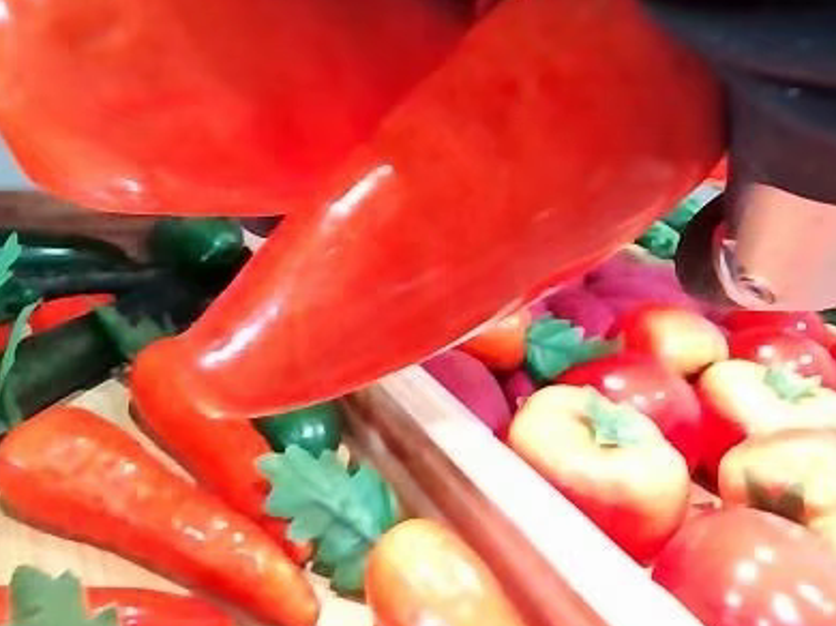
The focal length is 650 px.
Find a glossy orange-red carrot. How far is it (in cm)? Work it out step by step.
Pixel: (71, 470)
Edge pixels: (2, 443), (297, 566)
Apparent size = sqrt((297 - 2)**2 + (566 - 443)**2) = 320 px
Physical size ~ 12.4 cm
Distance from the camera = focal length * physical size / apparent size = 650 * 12.4 / 320 = 25.2 cm
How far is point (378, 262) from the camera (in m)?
0.09
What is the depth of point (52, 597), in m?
0.17
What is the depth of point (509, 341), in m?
0.42
